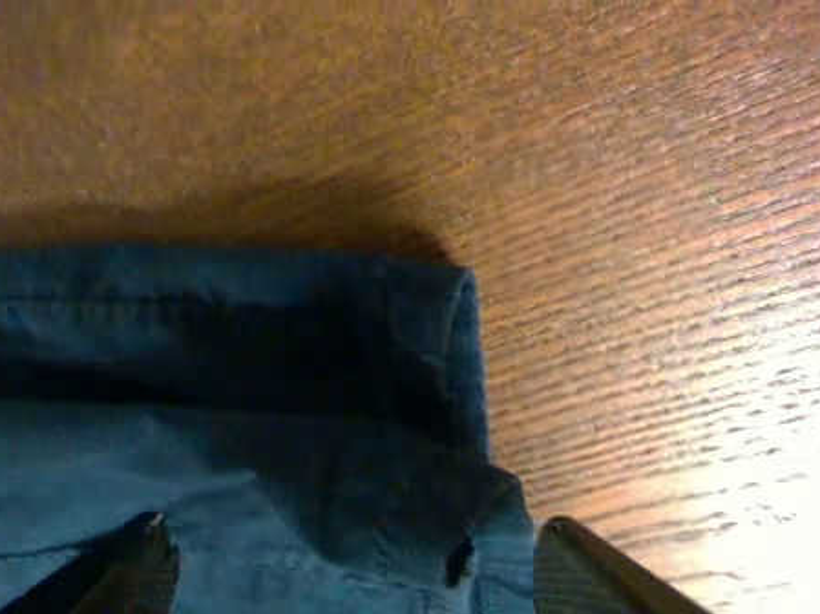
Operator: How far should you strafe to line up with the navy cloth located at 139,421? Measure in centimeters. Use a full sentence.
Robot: The side offset from the fingertips to the navy cloth located at 139,421 works out to 4.3 centimeters left.
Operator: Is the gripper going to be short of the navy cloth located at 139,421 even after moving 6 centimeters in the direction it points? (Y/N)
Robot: N
